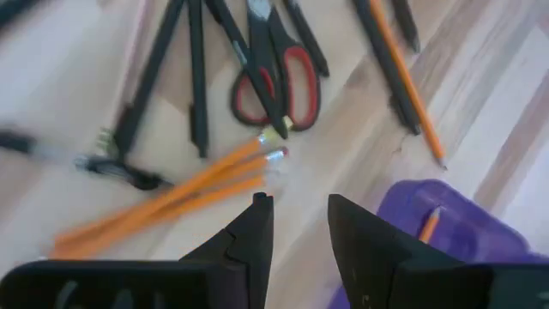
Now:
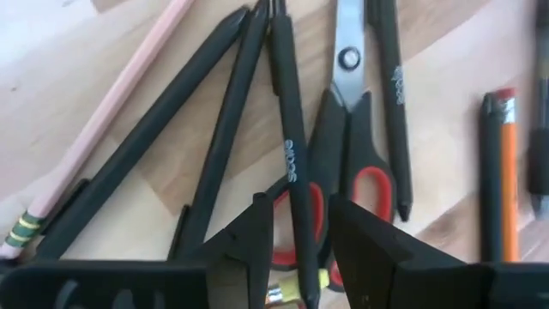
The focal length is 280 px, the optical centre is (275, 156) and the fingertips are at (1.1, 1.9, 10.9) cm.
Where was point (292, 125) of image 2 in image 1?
[234, 34]
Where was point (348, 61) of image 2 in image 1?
out of view
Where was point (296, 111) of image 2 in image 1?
[233, 26]
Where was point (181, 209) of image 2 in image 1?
[187, 108]
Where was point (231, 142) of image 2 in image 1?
[202, 57]
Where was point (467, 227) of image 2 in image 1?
[373, 72]
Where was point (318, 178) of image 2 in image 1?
[261, 62]
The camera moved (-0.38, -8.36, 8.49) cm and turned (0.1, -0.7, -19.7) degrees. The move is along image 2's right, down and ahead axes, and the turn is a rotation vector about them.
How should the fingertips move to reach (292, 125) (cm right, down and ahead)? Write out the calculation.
Same point in image 1: (234, 34)
Lens distortion: small
Without the rotation = (234, 34) rotated by (-0.1, 0.7, 19.7) degrees = (281, 29)
Disparity in y = 29 − 125 = -96 px
Pixels from centre = 29 − 156 = -127 px
Depth = (focal length × move down − pixels from centre × move ahead) / disparity = (280 × (-8.36) − (-127) × 8.49) / (-96) = (-2340.8 − (-1078.23)) / (-96) = -1262.57 / (-96) = 13.2 cm
Right of the camera = (x − centre x) × depth / focal length = (292 − 275) × 13.2 / 280 = 0.8 cm
Down from the camera = (y − centre y) × depth / focal length = (125 − 156) × 13.2 / 280 = -1.5 cm
Offset = (right, down, depth) − fingertips = (0.8, -1.5, 13.2) − (1.1, 1.9, 10.9) = (-0.3, -3.4, 2.3) cm
Between the fingers? no
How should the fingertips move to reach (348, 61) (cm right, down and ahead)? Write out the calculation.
Same point in image 1: out of view, so can't triangulate
Depth ≈ 13.5 cm
Right of the camera = (x − centre x) × depth / focal length = (348 − 275) × 13.5 / 280 = 3.5 cm
Down from the camera = (y − centre y) × depth / focal length = (61 − 156) × 13.5 / 280 = -4.6 cm
Offset = (right, down, depth) − fingertips = (3.5, -4.6, 13.5) − (1.1, 1.9, 10.9) = (2.4, -6.5, 2.6) cm
Between the fingers? no
